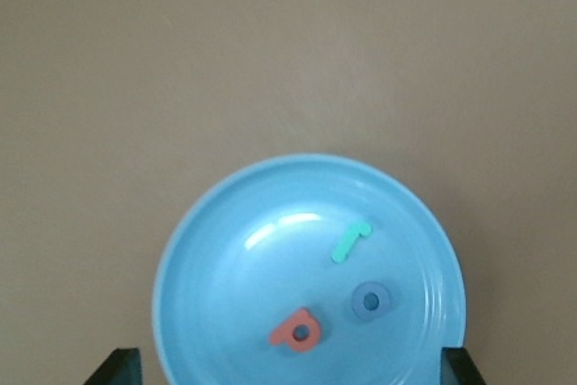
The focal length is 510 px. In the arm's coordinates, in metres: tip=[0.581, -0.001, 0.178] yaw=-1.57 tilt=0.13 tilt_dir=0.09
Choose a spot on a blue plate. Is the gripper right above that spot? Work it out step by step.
Blue plate: at (310, 304)
Where the gripper would land: (312, 270)
Offset right in the image ≈ -0.002 m
Offset up in the image ≈ -0.023 m
Image right, in the arm's axes = (cos(yaw), sin(yaw)) = (cos(-1.57), sin(-1.57)) = (0.001, -1.000)
Image up, in the arm's axes = (-sin(yaw), cos(yaw)) = (1.000, 0.001)
Move = offset right × image right + offset up × image up = -0.002 × (0.001, -1.000) + (-0.023) × (1.000, 0.001) = (-0.023, 0.002) m
New position = tip + move = (0.581, -0.001) + (-0.023, 0.002) = (0.558, 0.001) m
Distance to move = √((-0.023)² + 0.002²) = 0.023 m
Lined up (within 0.02 m)? 0.023 ≥ 0.02, so no
